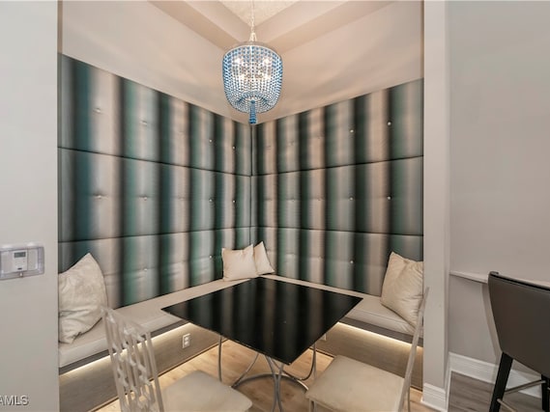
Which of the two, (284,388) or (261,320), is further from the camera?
(284,388)

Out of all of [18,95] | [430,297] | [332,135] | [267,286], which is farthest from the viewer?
[332,135]

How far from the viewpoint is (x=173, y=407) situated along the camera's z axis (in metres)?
1.07

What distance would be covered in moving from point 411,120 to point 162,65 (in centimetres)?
240

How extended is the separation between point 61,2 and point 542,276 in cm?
402

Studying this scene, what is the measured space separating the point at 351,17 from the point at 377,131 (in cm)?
130

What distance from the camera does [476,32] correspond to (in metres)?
1.93

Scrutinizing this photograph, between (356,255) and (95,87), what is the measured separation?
8.61ft

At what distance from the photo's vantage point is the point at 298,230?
8.80 ft

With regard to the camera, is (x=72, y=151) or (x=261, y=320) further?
(x=72, y=151)

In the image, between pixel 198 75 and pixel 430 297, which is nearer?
pixel 430 297

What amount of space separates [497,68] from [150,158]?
9.55ft

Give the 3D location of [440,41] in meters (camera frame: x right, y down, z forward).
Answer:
(1.10, -1.10, 1.60)

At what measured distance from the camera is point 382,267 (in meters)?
2.16

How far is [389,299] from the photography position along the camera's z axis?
1879mm

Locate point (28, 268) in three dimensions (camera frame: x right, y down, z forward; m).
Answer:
(-1.29, 0.33, 1.21)

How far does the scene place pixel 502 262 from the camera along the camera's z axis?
5.98ft

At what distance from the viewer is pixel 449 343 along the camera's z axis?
2036 mm

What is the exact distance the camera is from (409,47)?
7.20 ft

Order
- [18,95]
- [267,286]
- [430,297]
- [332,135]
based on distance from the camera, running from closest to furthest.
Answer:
1. [18,95]
2. [430,297]
3. [267,286]
4. [332,135]

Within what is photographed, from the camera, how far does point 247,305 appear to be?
151cm

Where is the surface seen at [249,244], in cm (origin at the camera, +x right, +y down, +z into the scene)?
(-32, 50, 301)

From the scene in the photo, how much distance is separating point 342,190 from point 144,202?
1869 millimetres
